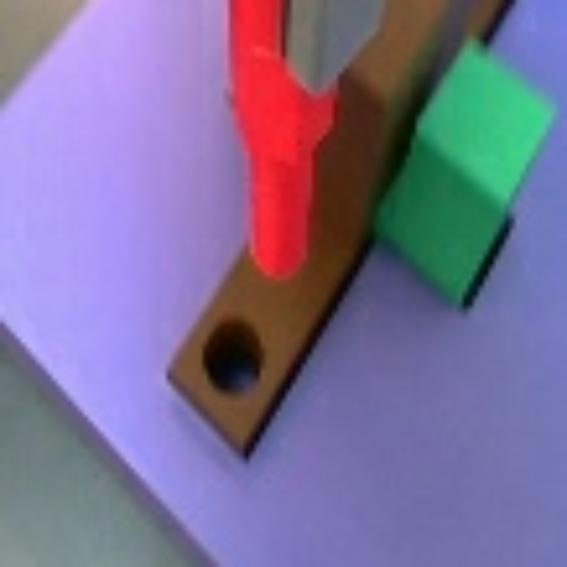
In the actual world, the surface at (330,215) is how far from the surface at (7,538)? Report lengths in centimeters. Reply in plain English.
The surface at (330,215) and the surface at (7,538) are 14.8cm apart.

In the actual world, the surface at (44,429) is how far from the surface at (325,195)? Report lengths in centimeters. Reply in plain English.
The surface at (44,429) and the surface at (325,195) are 13.2cm apart.

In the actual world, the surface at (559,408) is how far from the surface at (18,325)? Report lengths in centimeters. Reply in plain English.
The surface at (559,408) and the surface at (18,325) are 17.6cm apart.

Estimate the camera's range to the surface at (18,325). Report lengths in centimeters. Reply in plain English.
The surface at (18,325) is at a depth of 26.6cm.

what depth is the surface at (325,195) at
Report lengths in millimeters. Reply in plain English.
The surface at (325,195) lies at roughly 260mm from the camera.

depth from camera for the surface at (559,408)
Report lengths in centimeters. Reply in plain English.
Measured from the camera, the surface at (559,408) is 26.8cm away.

